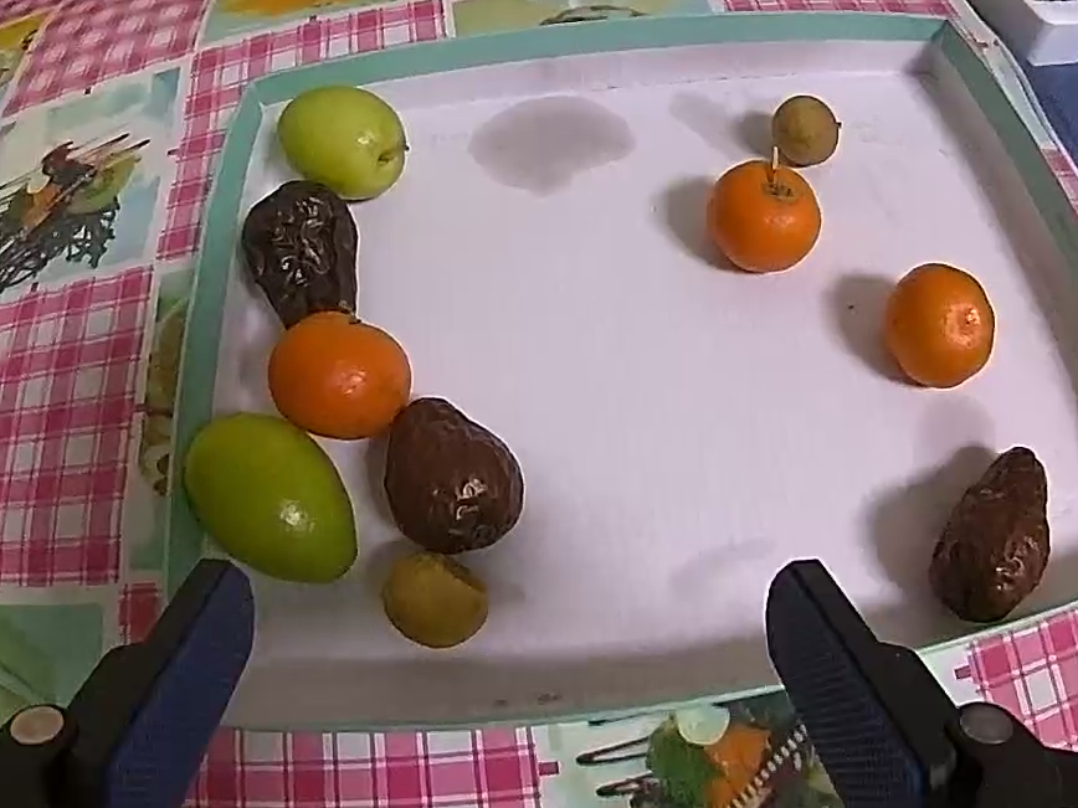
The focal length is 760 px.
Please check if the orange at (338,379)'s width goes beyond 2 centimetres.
yes

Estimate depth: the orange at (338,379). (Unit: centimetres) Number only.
19.8

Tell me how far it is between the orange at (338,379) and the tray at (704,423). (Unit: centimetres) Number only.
10.3

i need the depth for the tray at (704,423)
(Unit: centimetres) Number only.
21.4

